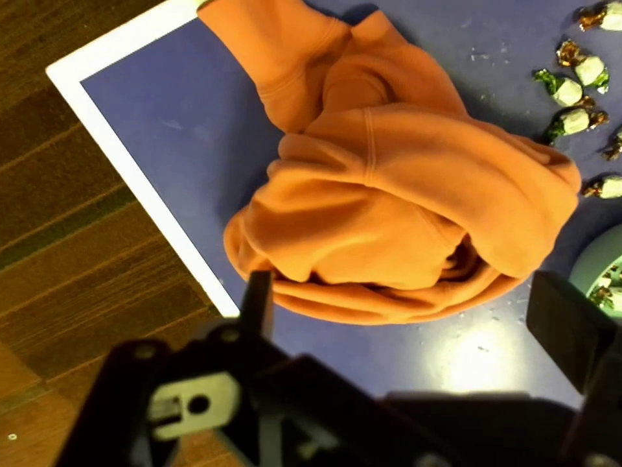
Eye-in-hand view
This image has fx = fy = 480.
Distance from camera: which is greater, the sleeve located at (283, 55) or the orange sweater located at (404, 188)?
The farther one is the sleeve.
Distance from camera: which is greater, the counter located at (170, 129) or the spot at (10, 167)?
The farther one is the spot at (10, 167).
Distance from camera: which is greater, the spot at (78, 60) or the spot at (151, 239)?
The farther one is the spot at (151, 239).
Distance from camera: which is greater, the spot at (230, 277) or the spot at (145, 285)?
The farther one is the spot at (145, 285).
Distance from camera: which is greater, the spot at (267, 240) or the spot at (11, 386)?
The farther one is the spot at (11, 386).
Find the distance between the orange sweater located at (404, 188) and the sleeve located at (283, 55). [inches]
About 6 inches.
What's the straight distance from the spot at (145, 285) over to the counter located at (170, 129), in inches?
Estimated: 43 inches.
